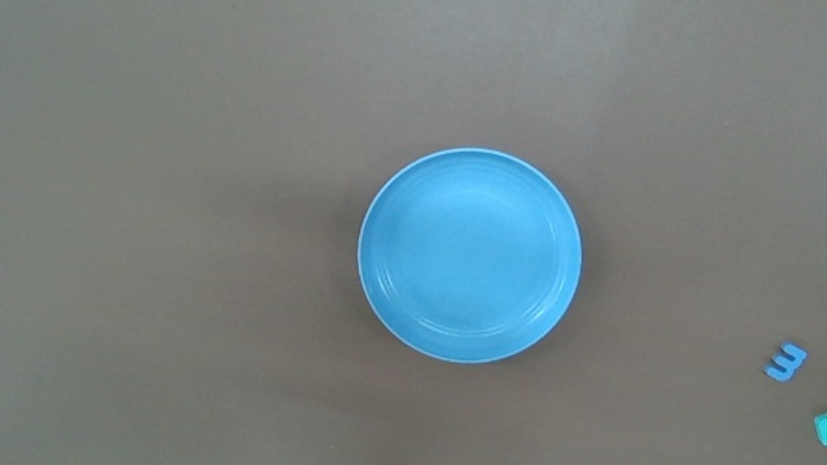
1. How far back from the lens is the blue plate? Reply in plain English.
The photo places the blue plate at a depth of 53.4 cm.
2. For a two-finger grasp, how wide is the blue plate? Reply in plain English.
The span of the blue plate from edge to edge is 19.5 cm.
